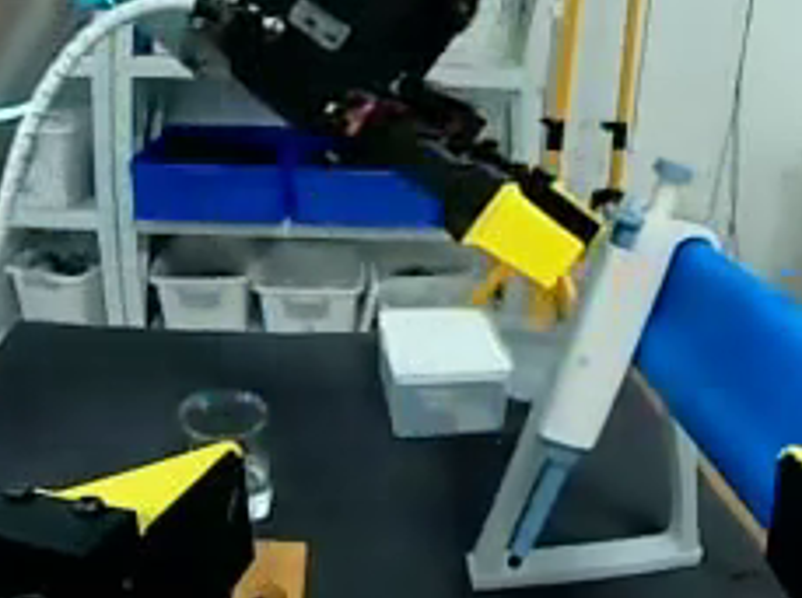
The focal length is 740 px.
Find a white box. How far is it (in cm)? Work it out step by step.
Pixel: (446, 368)
Opposite edges: (379, 372), (513, 372)
Span in pixels = 513 - 379 = 134 px
Physical span ≈ 11.3 cm
Distance from the camera = focal length × physical span / span in pixels = 740 × 11.3 / 134 = 62.4 cm
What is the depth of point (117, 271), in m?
1.82
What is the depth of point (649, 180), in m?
2.66
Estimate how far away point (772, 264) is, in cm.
288.7
